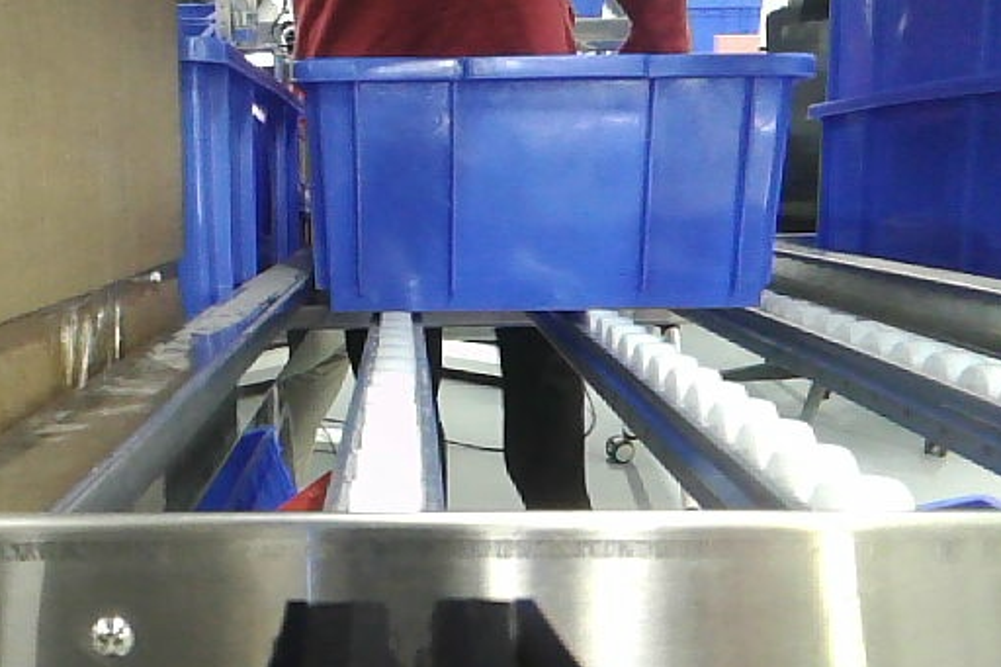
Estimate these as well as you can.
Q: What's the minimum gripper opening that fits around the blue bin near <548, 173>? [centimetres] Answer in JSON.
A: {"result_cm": 18.0}
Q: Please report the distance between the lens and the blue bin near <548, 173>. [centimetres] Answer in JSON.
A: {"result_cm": 70.6}
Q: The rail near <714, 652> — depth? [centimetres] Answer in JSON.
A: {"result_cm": 21.2}
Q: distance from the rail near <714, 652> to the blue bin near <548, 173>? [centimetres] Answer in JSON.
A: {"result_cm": 54.3}
